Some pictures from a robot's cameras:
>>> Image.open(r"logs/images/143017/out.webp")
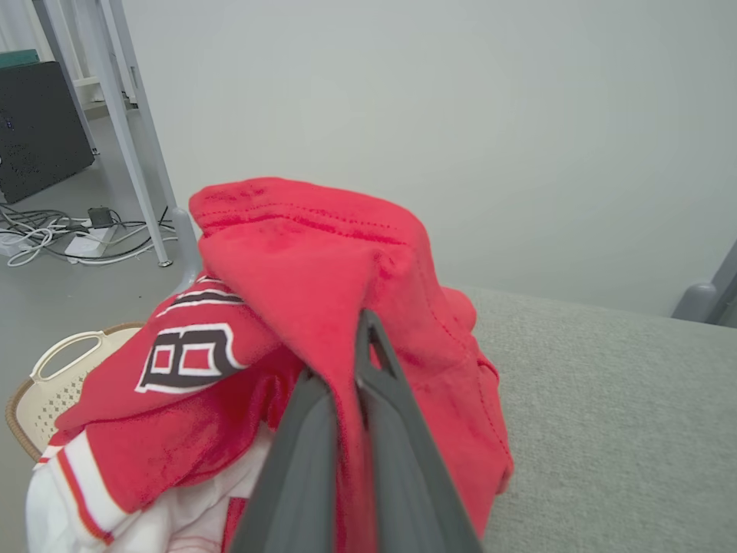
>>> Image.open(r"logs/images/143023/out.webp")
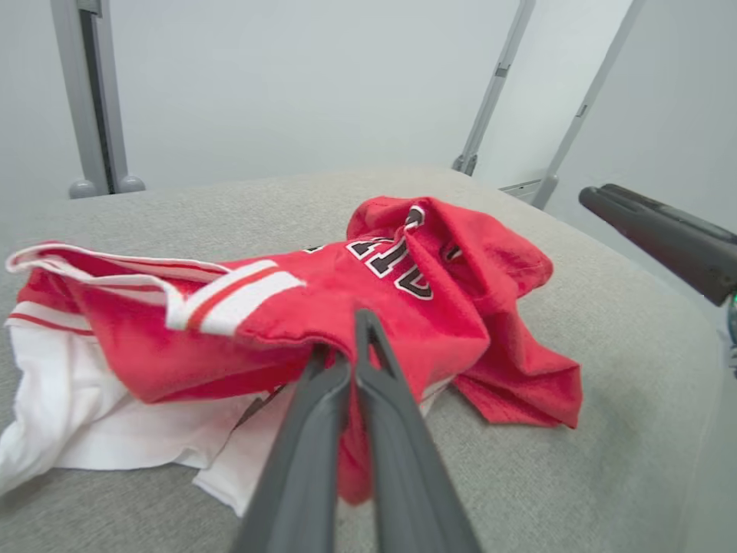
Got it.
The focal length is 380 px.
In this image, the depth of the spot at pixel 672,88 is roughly 3 feet.
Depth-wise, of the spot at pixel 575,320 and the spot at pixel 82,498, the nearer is the spot at pixel 82,498.
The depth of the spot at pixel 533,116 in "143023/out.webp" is 4 feet.
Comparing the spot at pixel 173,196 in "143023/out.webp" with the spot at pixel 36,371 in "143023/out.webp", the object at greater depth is the spot at pixel 173,196 in "143023/out.webp".
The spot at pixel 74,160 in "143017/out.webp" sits 5 feet from the camera.
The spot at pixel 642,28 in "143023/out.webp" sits 3 feet from the camera.
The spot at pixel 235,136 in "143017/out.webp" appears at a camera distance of 2 feet.
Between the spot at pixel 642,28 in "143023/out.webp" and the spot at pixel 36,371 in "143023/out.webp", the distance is 4 feet.
